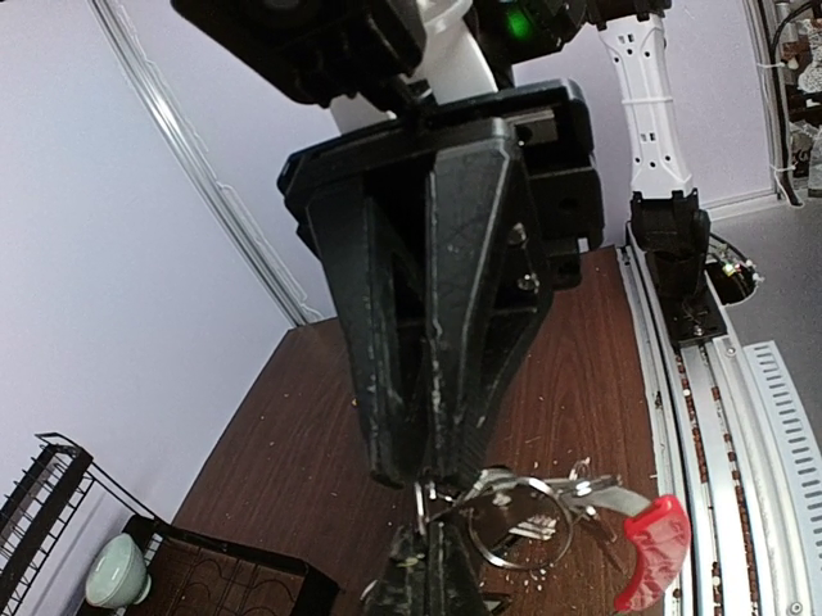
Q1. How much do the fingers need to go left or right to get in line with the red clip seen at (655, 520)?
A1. 2.3in to the right, roughly.

